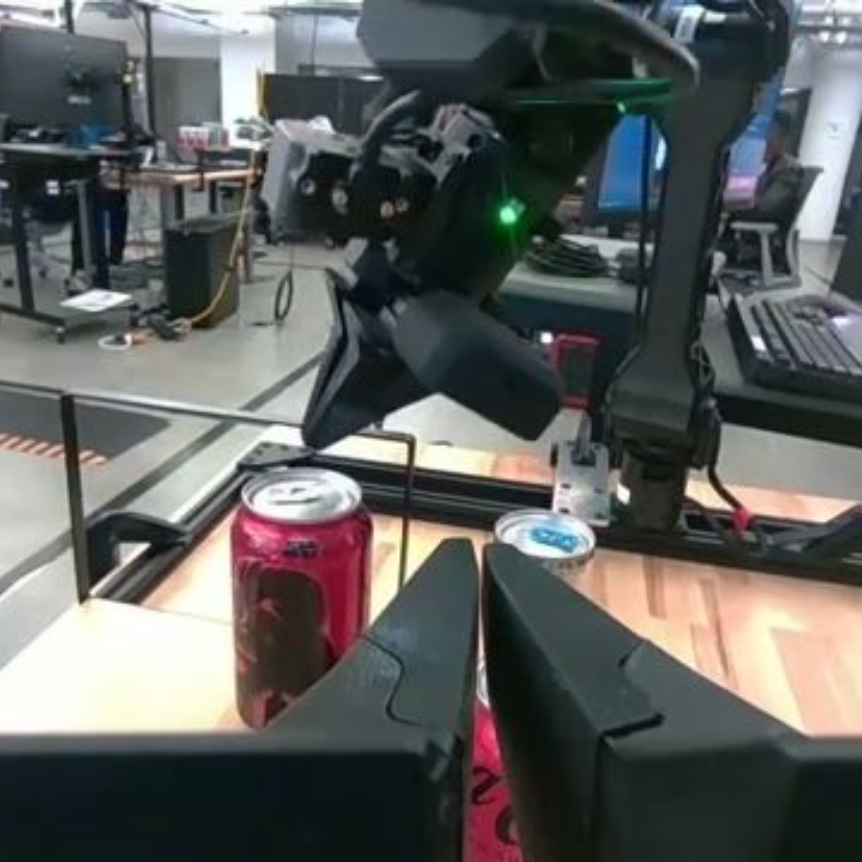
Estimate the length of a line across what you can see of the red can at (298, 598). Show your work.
True size ~ 5.9 cm
Endpoints: (235, 598), (367, 598)
Size in the image = 367 - 235 = 132 px
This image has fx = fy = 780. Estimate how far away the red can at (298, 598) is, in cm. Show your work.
Distance = focal length * true size / size in the image = 780 * 5.9 / 132 = 34.9 cm
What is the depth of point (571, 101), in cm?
28.0
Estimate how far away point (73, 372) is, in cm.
354.0
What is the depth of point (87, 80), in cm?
370.4
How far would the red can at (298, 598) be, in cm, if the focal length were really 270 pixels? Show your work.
Distance = focal length * true size / size in the image = 270 * 5.9 / 132 = 12.1 cm
